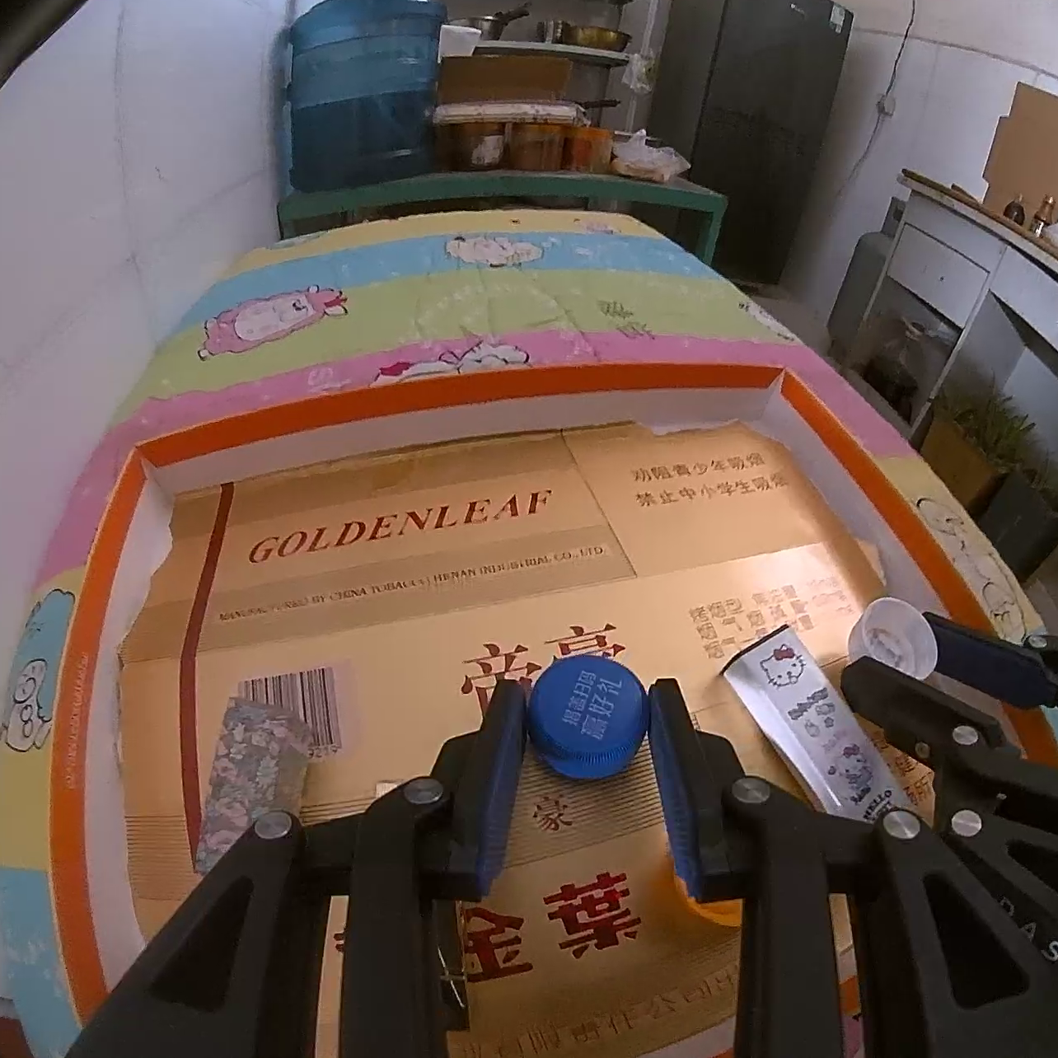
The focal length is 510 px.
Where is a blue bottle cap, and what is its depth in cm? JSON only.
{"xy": [587, 714], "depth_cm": 11.6}
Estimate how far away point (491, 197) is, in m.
0.683
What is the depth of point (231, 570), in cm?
14.6
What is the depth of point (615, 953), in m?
0.097
